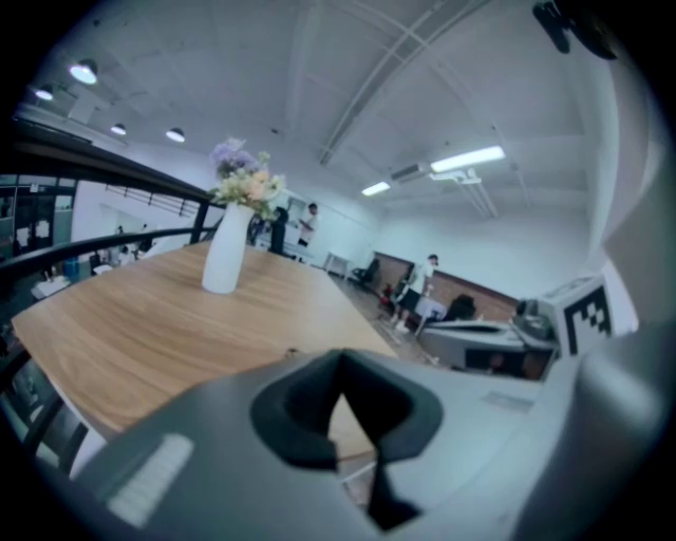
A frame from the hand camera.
The distance from the camera to point (333, 267) comes out to 5.41 meters.
In this image, the depth of point (401, 392) is roughly 0.06 meters.
The Euclidean distance from point (401, 392) to point (333, 267) measures 5.36 meters.
